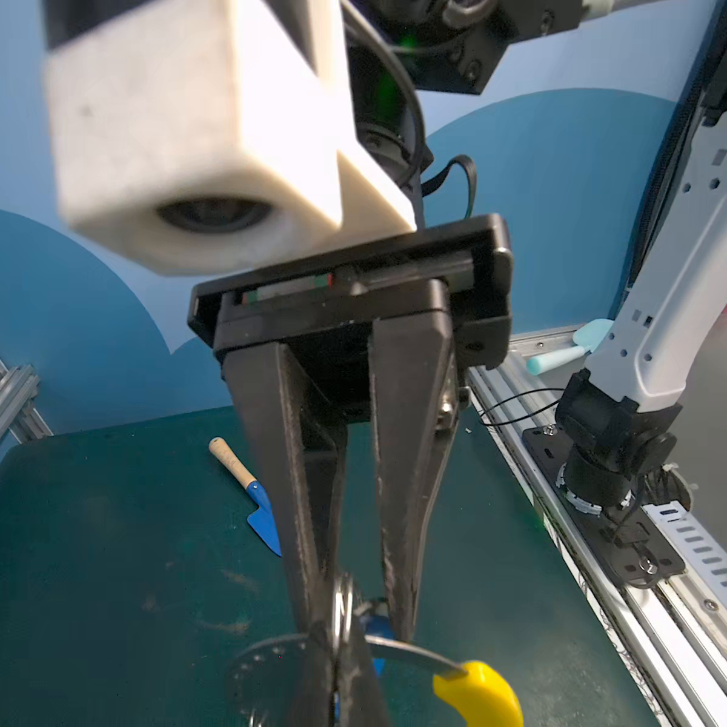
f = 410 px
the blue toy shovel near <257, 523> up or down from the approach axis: down
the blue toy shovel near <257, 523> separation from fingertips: 0.396 m
